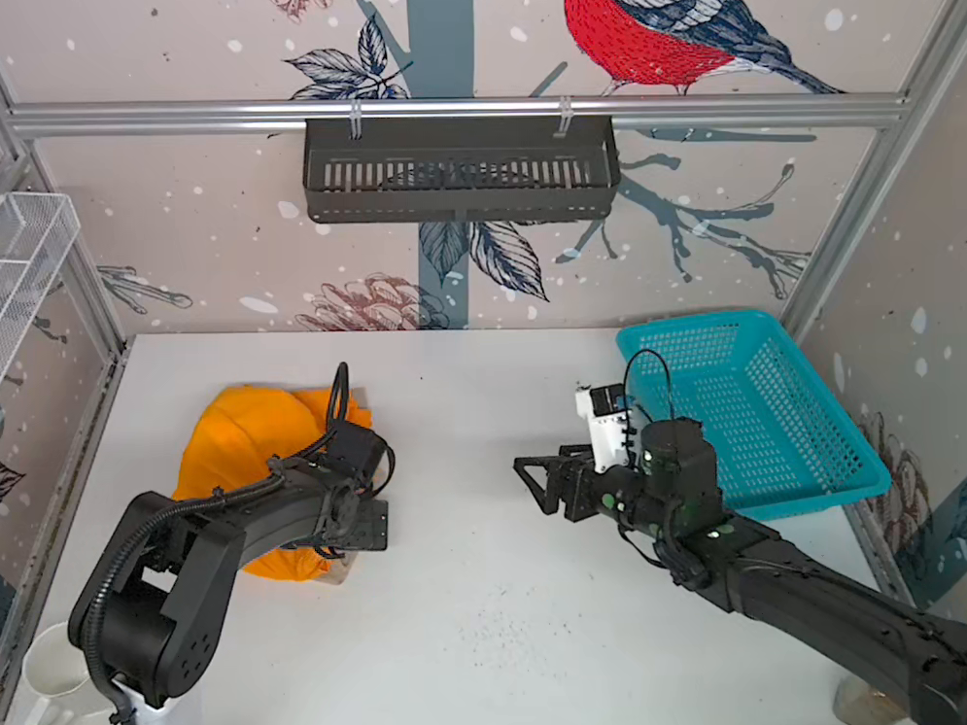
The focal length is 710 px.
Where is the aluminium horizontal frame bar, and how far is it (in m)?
(29, 116), 0.938 m
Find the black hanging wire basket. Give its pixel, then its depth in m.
(564, 165), 0.952 m
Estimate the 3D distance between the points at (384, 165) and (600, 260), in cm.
41.5
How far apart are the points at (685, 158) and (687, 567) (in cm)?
65.0
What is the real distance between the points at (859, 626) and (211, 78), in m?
0.925
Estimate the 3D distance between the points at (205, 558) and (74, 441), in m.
0.763
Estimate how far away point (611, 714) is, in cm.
85.7
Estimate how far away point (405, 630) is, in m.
0.894
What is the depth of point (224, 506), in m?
0.558
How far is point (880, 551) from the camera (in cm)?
101.8
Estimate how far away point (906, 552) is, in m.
0.978
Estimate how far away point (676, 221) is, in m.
1.106
